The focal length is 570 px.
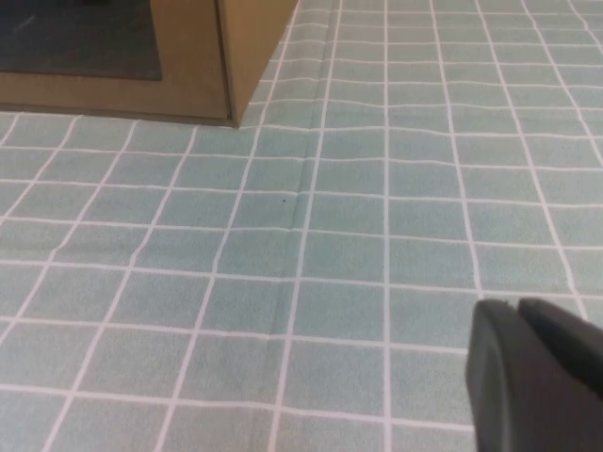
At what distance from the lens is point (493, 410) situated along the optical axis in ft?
0.328

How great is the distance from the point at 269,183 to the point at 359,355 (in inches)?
5.87

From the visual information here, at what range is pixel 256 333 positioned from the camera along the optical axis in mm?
284

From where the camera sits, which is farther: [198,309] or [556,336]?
[198,309]

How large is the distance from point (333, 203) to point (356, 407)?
0.144 metres

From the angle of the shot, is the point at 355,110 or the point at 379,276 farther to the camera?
the point at 355,110

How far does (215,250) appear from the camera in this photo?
1.084 feet

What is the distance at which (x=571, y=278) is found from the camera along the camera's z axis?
0.304m

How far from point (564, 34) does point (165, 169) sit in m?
0.395

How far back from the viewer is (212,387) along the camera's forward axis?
0.857 feet

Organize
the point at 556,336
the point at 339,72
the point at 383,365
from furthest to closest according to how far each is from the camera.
the point at 339,72
the point at 383,365
the point at 556,336

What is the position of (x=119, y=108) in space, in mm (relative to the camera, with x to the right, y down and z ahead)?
(-135, -96, 442)

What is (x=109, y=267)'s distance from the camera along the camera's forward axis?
32.4cm

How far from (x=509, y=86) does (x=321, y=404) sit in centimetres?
33.1

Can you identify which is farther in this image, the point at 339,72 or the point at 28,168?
the point at 339,72

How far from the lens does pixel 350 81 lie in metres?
0.484

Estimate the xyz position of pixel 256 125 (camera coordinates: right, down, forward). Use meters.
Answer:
(-0.028, -0.082, 0.434)

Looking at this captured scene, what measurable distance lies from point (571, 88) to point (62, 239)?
0.395 metres

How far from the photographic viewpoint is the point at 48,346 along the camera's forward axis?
0.931 ft

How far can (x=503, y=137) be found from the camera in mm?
409

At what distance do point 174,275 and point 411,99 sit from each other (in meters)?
0.248

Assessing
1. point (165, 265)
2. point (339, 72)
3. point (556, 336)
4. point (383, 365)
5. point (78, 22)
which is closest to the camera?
point (556, 336)

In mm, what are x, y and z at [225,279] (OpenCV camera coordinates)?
(-38, 26, 313)
